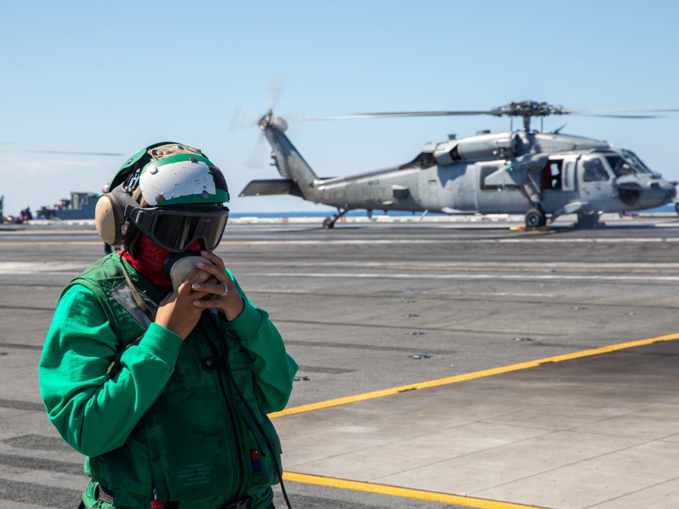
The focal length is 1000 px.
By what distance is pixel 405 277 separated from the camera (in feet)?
69.0

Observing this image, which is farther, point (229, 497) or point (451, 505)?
point (451, 505)

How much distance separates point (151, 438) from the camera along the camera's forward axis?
8.75 feet

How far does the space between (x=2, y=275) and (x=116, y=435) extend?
23.3 metres

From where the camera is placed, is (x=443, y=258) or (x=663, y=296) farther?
(x=443, y=258)

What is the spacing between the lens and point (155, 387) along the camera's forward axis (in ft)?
8.49

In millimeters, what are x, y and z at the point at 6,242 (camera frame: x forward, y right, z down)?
(42488, -14108, -518)

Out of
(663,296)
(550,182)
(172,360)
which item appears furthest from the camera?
(550,182)

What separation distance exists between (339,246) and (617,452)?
2680 cm

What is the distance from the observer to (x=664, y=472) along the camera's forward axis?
19.6 feet

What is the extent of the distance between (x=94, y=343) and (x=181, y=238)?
0.37 meters

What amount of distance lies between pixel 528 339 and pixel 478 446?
213 inches

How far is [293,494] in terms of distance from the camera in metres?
5.95

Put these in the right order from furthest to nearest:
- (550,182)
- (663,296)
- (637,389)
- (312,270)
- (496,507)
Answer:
(550,182), (312,270), (663,296), (637,389), (496,507)

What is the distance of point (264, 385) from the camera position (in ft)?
9.48

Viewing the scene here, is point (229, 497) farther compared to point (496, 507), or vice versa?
point (496, 507)

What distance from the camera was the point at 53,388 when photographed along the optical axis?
2687 mm

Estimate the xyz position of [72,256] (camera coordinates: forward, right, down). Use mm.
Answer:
(31000, -8248, 71)

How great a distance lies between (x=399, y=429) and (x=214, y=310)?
4.81 meters

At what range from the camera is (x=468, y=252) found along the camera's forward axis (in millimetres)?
27897

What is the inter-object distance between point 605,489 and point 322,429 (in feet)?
8.14

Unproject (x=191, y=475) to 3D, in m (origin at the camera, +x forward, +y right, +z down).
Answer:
(2.67, -0.39, 0.59)

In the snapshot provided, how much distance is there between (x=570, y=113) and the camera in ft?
126
